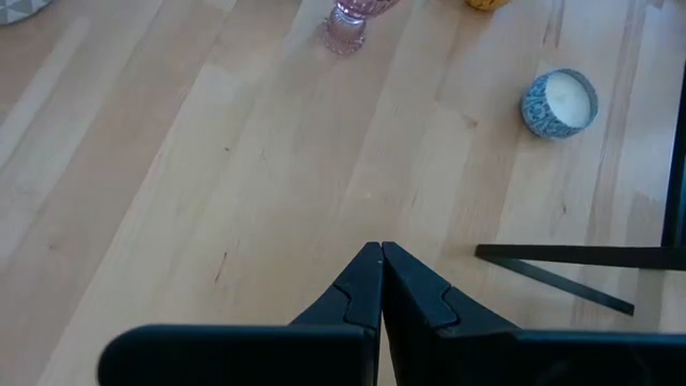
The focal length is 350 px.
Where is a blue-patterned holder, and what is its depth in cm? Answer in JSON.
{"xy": [543, 123], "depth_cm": 31.2}
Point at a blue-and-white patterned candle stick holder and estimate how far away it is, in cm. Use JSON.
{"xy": [561, 98], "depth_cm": 30.9}
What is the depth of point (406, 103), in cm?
30.7
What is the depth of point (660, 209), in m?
0.36
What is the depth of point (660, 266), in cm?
16.0
